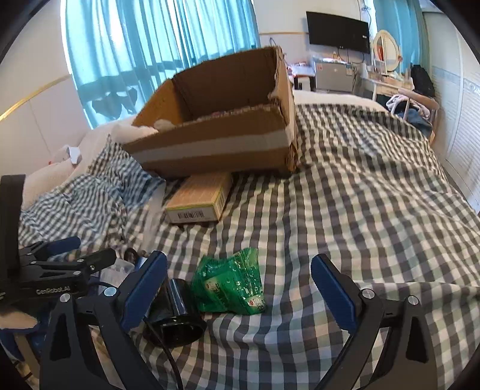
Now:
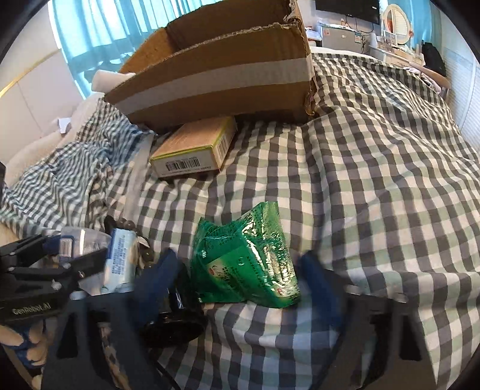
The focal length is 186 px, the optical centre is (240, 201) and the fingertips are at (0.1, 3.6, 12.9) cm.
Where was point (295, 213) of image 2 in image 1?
[270, 251]
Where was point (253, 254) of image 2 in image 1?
[237, 277]
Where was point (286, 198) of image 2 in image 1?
[265, 242]
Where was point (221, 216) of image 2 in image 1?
[219, 254]
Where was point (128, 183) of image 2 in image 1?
[145, 224]
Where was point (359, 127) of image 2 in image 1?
[329, 182]
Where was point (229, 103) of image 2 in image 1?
[227, 162]
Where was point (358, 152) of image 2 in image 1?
[325, 205]
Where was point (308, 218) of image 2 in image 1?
[280, 253]
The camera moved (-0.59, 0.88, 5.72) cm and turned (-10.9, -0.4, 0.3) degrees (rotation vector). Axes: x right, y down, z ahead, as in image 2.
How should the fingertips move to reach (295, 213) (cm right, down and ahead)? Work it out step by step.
Same point in image 1: (270, 251)
Lens distortion: small
With the camera's turn undone = (270, 251) rotated by (10.9, 0.4, -0.3) degrees = (271, 214)
Shift in x = 271 - 295 = -24 px
Pixels from centre = 271 - 240 = 31 px
Depth = (focal length · move right - pixels from centre · move ahead) / shift = (186 · (-0.59) - 31 · 5.72) / (-24) = (-109.74 - 177.32) / (-24) = -287.06 / (-24) = 12.0 cm
Right of the camera = (x - centre x) · depth / focal length = (295 - 240) · 12.0 / 186 = 3.5 cm
Down from the camera = (y - centre y) · depth / focal length = (213 - 201) · 12.0 / 186 = 0.8 cm
From the fingertips = (right, down, depth) - fingertips = (3.5, 0.8, 12.0) - (0.1, 3.6, 12.9) = (3.4, -2.8, -0.9) cm
If I closed now, would that point be between the fingertips? no
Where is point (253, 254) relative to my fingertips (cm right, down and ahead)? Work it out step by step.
Same point in image 1: (237, 277)
Lens distortion: too large to triangulate
Depth ≈ 9.5 cm
Right of the camera = (x - centre x) · depth / focal length = (253 - 240) · 9.5 / 186 = 0.7 cm
Down from the camera = (y - centre y) · depth / focal length = (254 - 201) · 9.5 / 186 = 2.7 cm
From the fingertips = (right, down, depth) - fingertips = (0.7, 2.7, 9.5) - (0.1, 3.6, 12.9) = (0.6, -0.9, -3.4) cm
If I closed now, would that point be between the fingertips? maybe
